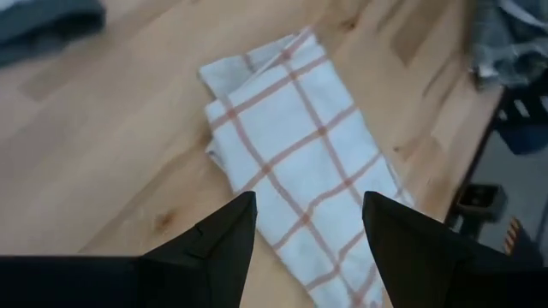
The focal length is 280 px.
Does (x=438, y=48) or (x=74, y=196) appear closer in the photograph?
(x=74, y=196)

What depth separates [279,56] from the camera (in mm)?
254

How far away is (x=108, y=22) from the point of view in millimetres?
218

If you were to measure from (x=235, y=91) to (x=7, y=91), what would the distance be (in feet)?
0.502

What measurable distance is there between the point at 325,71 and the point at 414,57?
0.638 ft

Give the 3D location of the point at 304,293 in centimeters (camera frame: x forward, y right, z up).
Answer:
(27.8, 2.8, -13.8)

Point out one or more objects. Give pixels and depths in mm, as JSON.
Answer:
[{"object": "cloth", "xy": [309, 224], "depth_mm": 260}]

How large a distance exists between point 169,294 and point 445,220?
43.8 centimetres

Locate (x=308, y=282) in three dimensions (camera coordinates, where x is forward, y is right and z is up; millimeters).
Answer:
(263, 31, -120)

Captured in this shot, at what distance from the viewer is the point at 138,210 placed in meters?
0.215

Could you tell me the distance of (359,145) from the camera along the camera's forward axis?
0.286m

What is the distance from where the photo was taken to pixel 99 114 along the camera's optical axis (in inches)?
8.21

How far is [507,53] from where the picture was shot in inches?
15.52

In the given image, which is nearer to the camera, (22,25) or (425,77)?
(22,25)

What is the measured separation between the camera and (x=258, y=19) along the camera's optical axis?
28.1 centimetres

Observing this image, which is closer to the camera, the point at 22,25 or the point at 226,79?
the point at 22,25

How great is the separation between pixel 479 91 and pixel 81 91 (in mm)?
554

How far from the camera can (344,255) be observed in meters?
0.271
